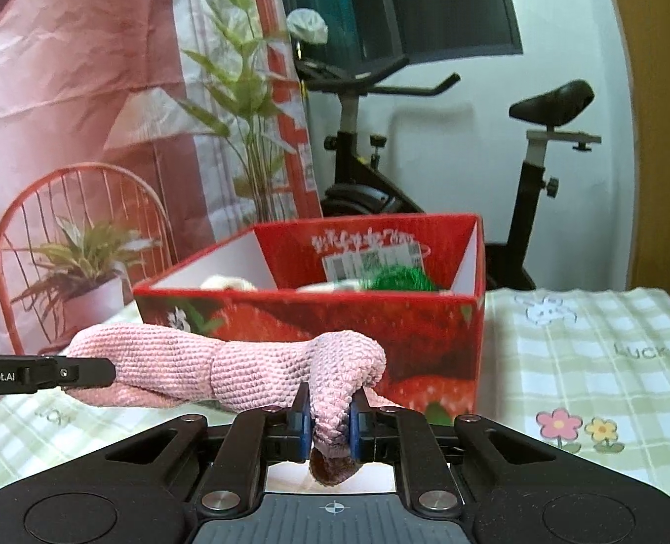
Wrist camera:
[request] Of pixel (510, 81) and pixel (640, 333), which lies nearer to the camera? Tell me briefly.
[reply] Pretty sure it's pixel (640, 333).
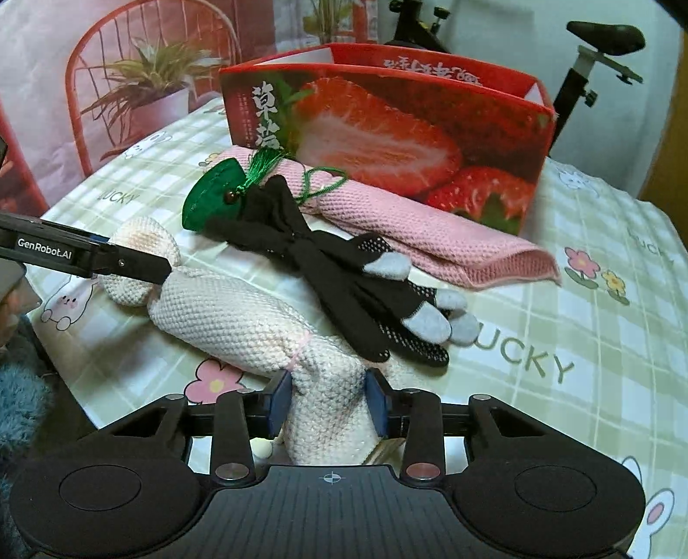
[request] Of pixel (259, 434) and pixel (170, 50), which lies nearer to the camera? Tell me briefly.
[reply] Pretty sure it's pixel (259, 434).
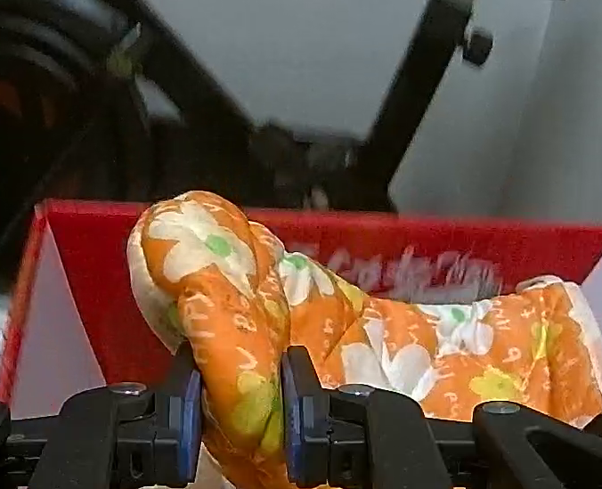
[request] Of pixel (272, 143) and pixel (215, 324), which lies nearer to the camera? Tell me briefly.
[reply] Pretty sure it's pixel (215, 324).
